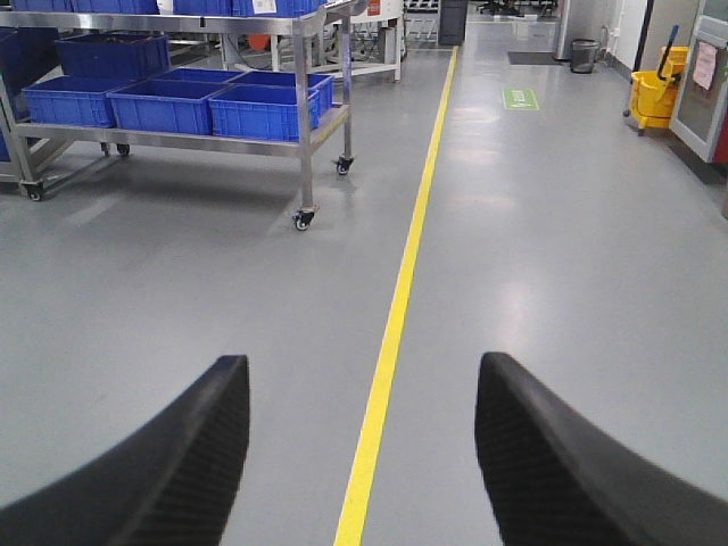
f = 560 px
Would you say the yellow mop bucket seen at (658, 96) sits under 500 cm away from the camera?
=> yep
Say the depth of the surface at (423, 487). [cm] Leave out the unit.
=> 134.1
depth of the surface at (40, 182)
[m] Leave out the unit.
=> 2.880
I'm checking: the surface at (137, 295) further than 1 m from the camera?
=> yep
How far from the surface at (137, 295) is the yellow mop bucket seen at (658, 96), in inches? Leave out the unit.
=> 134.2
